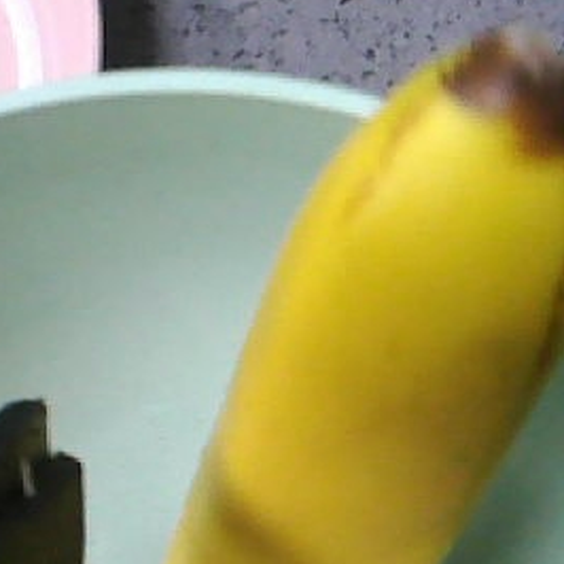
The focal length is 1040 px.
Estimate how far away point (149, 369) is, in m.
0.209
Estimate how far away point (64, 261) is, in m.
0.184
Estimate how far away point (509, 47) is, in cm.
10.6
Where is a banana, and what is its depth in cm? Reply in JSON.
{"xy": [429, 276], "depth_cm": 10.3}
